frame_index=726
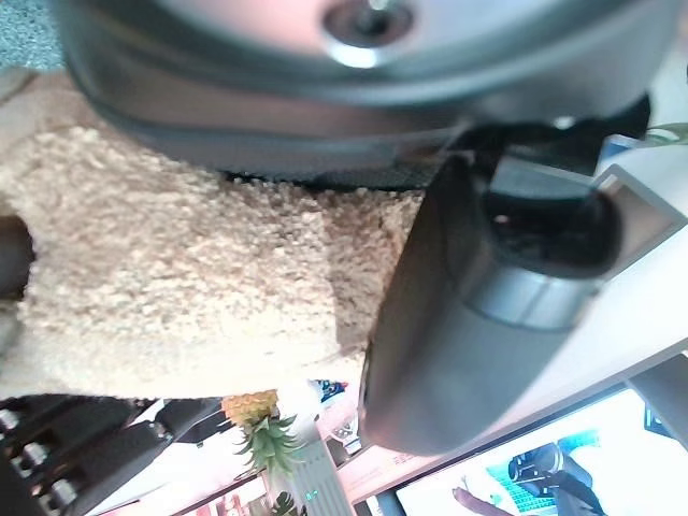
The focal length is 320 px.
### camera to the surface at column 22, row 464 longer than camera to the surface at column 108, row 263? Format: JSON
{"value": true}

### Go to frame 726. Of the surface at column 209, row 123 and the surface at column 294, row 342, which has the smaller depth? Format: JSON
{"value": "surface at column 209, row 123"}

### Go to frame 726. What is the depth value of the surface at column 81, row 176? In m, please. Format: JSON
{"value_m": 0.069}

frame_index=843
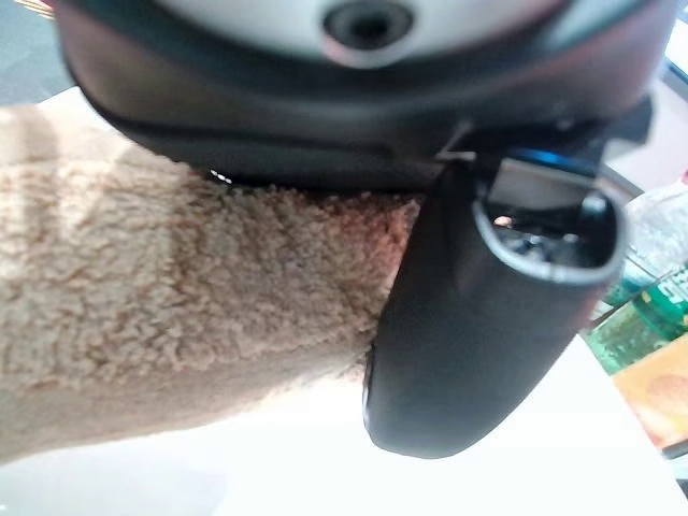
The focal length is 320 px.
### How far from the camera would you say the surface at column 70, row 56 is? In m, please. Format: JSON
{"value_m": 0.049}

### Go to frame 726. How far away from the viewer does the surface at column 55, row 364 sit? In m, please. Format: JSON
{"value_m": 0.082}

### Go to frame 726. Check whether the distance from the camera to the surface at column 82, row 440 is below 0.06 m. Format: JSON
{"value": false}

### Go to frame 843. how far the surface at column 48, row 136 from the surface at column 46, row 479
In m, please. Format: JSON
{"value_m": 0.111}

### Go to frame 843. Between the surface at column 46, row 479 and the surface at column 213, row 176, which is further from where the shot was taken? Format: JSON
{"value": "surface at column 46, row 479"}

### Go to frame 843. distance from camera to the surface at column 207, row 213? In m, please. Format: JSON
{"value_m": 0.075}

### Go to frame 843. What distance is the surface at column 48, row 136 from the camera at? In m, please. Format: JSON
{"value_m": 0.071}

